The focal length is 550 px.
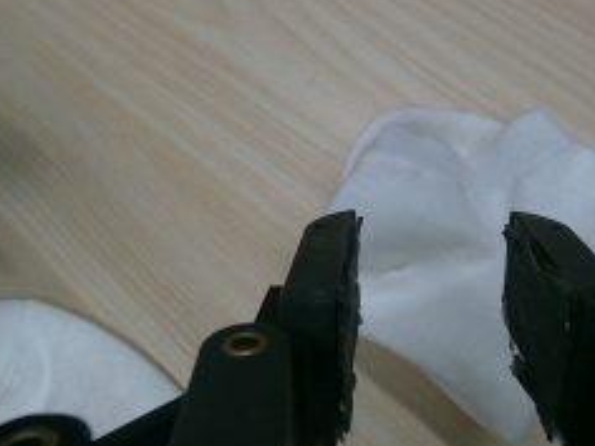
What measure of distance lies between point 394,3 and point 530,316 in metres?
0.162

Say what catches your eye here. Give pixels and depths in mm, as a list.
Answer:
- crumpled sock (482, 260): 149 mm

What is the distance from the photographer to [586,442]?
7.0 cm

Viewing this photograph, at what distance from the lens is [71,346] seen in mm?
176

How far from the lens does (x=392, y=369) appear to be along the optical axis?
0.528ft

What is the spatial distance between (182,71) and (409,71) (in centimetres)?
8.4

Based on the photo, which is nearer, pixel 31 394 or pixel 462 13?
pixel 31 394

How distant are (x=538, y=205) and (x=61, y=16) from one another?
0.194 m

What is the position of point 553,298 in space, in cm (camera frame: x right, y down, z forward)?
(3.6, 1.1, 7.3)

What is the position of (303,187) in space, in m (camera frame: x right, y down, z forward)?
(0.003, -0.012, 0.187)

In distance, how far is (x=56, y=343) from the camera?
17.7 centimetres

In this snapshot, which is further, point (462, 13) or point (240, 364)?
point (462, 13)

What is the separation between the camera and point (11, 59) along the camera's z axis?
22.5 cm

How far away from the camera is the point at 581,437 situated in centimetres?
7.0

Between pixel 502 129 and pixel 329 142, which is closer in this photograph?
pixel 502 129

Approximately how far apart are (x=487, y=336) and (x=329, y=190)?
0.242ft

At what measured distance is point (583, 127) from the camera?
0.179m

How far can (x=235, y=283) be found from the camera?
17.9 centimetres
